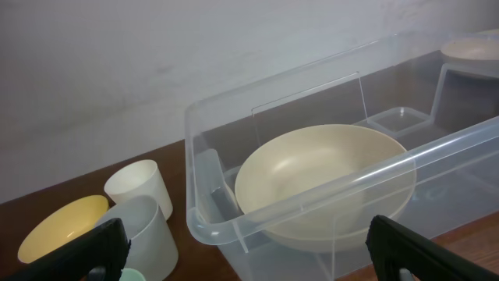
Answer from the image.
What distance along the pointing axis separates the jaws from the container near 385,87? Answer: 0.369 metres in the pointing direction.
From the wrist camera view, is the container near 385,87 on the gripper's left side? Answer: No.
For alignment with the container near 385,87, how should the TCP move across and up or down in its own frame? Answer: You'd move 0.237 metres right and 0.037 metres down.
